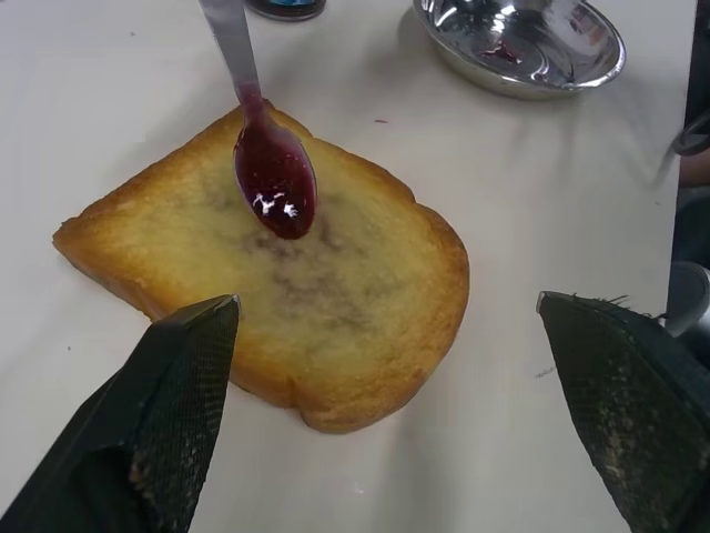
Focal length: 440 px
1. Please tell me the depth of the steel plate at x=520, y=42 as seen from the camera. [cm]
30.3
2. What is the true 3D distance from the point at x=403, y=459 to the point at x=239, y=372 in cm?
6.3
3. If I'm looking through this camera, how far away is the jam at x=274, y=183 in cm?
15.1
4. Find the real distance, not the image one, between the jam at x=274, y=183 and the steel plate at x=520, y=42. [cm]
24.5
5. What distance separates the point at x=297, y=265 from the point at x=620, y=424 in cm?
11.4
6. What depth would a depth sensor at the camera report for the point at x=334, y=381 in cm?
14.0
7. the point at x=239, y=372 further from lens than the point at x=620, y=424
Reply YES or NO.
YES.
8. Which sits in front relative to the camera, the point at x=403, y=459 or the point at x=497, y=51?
point at x=403, y=459
